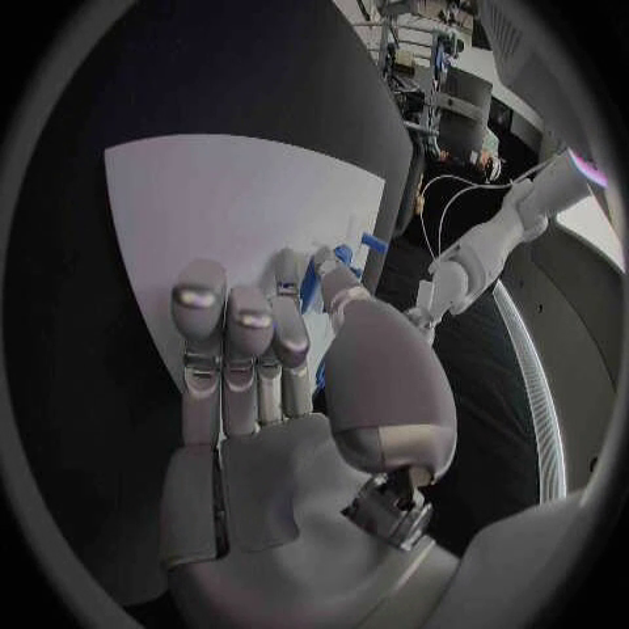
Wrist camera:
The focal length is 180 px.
depth from camera for the surface at [194, 161]
Options: 86 millimeters | 42 millimeters | 60 millimeters
60 millimeters
Need to know how much deeper the surface at [404, 215] is than the surface at [193, 207].
Options: 1195 millimeters | 558 millimeters | 2558 millimeters
1195 millimeters
What's farther from the viewpoint: the surface at [214, 209] or the surface at [343, 250]?
Options: the surface at [343, 250] | the surface at [214, 209]
the surface at [343, 250]
